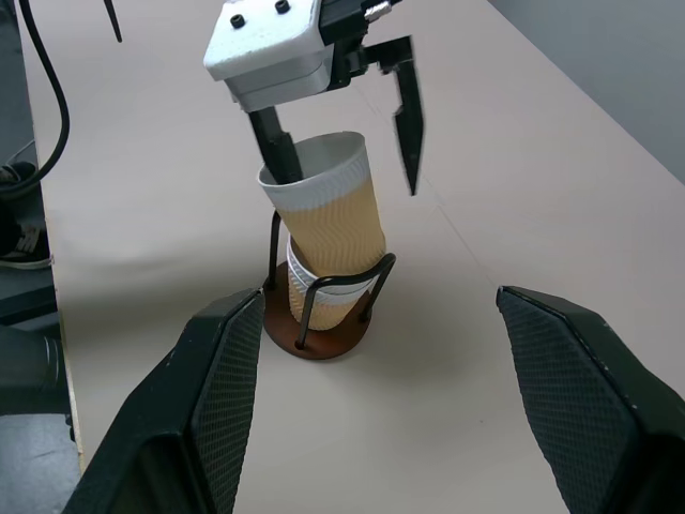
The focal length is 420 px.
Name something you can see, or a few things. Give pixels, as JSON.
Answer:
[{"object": "wire cup holder", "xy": [280, 321]}]

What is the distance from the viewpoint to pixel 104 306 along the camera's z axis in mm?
384

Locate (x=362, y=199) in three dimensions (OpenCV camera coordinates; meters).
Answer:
(0.016, -0.037, 0.275)

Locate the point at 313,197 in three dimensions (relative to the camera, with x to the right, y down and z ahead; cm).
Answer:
(-1.5, -3.6, 25.8)

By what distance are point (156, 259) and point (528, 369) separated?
39.3 cm

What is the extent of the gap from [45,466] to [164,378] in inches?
47.98

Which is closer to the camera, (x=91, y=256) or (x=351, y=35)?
(x=351, y=35)

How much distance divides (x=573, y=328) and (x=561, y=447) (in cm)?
2.2

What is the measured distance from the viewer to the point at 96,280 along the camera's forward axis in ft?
1.298

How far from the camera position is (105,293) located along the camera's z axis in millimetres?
390

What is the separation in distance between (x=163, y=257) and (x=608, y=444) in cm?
41.5

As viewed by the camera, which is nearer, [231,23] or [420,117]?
[231,23]

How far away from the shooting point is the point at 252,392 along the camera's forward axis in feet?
0.297

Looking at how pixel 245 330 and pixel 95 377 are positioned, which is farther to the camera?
pixel 95 377

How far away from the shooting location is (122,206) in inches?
17.43

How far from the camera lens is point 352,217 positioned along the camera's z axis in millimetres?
277

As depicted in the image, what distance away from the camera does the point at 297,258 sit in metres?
0.305

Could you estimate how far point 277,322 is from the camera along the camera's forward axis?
0.390 m
